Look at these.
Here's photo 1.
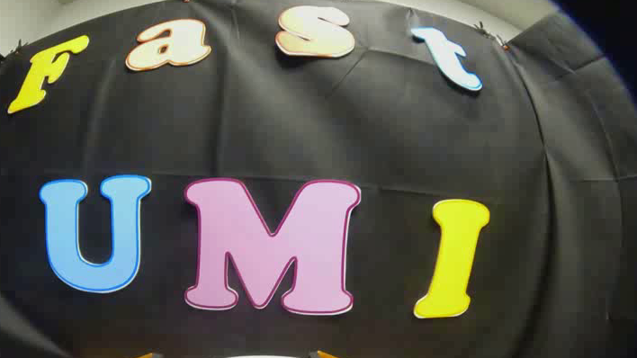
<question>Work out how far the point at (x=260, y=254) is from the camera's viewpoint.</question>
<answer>49.0 centimeters</answer>
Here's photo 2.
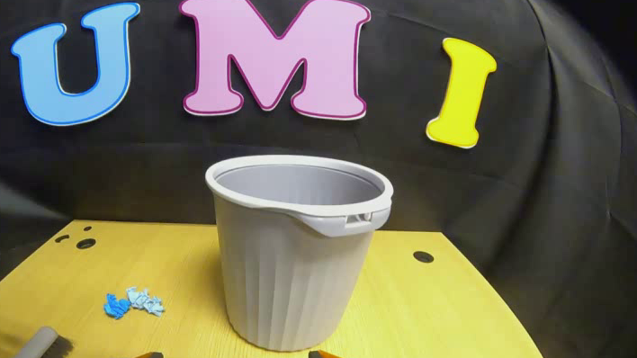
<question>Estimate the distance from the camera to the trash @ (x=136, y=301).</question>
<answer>34.0 centimeters</answer>
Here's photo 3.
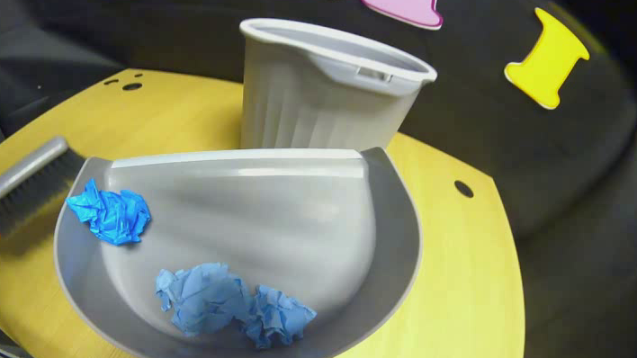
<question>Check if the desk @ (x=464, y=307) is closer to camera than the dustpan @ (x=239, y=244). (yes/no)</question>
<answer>No</answer>
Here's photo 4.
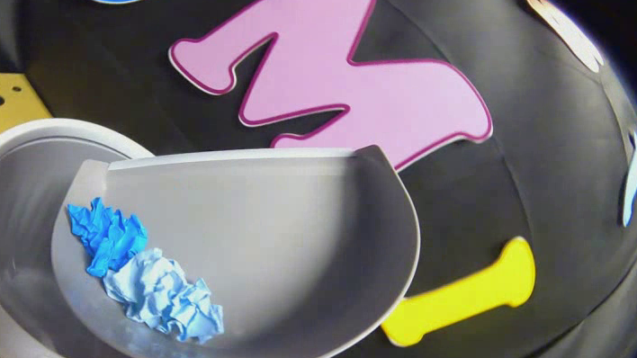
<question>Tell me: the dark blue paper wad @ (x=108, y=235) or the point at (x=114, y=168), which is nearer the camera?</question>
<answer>The dark blue paper wad @ (x=108, y=235)</answer>
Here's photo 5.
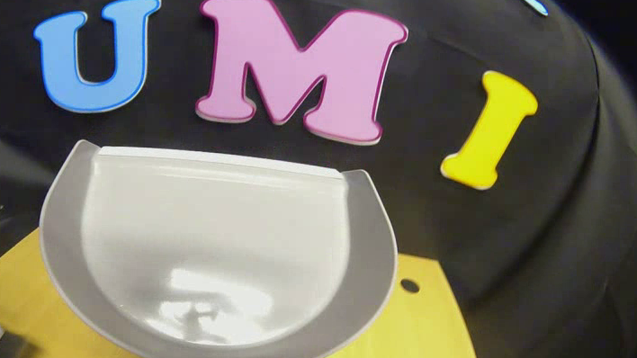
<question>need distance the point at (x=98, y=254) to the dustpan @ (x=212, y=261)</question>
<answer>7.1 centimeters</answer>
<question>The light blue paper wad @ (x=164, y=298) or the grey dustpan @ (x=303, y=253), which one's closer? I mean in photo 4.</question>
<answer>The light blue paper wad</answer>
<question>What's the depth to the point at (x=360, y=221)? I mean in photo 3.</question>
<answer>16.9 centimeters</answer>
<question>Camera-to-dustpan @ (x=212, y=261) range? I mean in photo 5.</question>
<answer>15.3 centimeters</answer>
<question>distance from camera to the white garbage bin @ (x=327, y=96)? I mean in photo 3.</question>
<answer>24.7 centimeters</answer>
